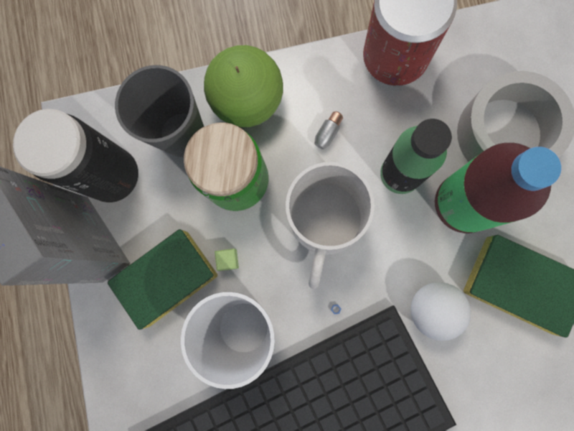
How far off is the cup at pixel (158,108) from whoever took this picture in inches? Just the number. 20.5
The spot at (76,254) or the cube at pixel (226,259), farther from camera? cube at pixel (226,259)
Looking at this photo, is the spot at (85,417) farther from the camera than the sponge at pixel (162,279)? Yes.
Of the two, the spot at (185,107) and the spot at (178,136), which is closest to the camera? spot at (178,136)
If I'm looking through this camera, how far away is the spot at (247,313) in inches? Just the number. 20.3
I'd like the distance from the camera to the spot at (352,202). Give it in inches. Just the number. 20.7
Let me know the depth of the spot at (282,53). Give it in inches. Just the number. 21.8
